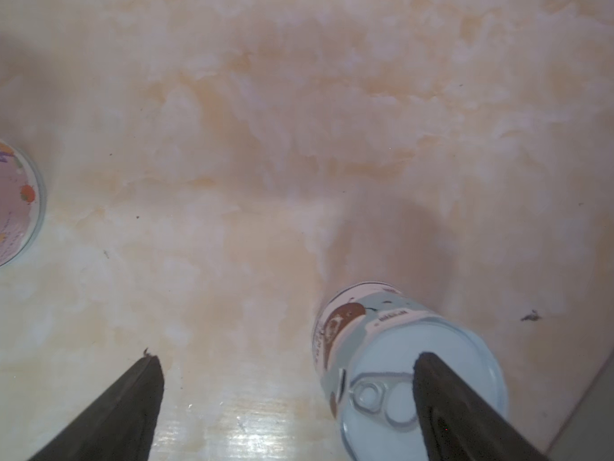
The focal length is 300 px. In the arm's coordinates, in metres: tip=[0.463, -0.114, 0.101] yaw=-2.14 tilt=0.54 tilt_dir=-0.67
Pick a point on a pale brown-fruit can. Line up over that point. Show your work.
Pale brown-fruit can: pixel (375, 351)
Going straight down, the gripper lands at: (273, 303)
Error right in the image ≈ 0.042 m
Error up in the image ≈ -0.006 m
Image right, in the arm's axes = (cos(yaw), sin(yaw)) = (cos(-2.14), sin(-2.14)) = (-0.539, -0.842)
Image up, in the arm's axes = (-sin(yaw), cos(yaw)) = (0.842, -0.539)
Move = error right × image right + error up × image up = 0.042 × (-0.539, -0.842) + (-0.006) × (0.842, -0.539) = (-0.028, -0.032) m
New position = tip + move = (0.463, -0.114) + (-0.028, -0.032) = (0.435, -0.146) m
Distance to move = √((-0.028)² + (-0.032)²) = 0.043 m
Lined up to begin with (within 0.02 m)? 0.043 ≥ 0.02, so no
